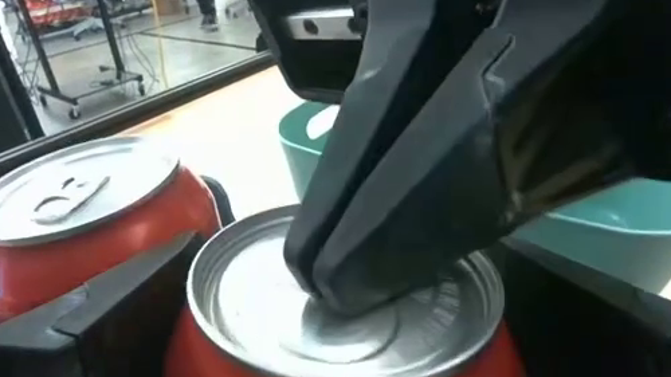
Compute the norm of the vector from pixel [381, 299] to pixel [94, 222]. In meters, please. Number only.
0.071

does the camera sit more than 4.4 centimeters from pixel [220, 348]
yes

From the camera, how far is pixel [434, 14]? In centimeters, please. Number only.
8.5

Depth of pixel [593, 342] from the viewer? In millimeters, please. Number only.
76

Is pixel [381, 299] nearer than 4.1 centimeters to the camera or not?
no

